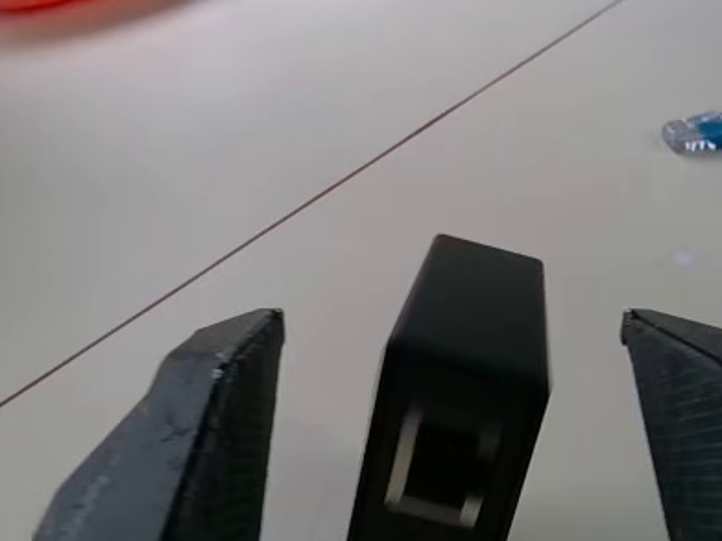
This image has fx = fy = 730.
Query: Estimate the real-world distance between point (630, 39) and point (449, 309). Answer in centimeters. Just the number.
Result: 27.1
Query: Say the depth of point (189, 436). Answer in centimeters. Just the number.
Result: 7.0
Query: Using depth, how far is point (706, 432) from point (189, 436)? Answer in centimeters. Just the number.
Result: 5.3
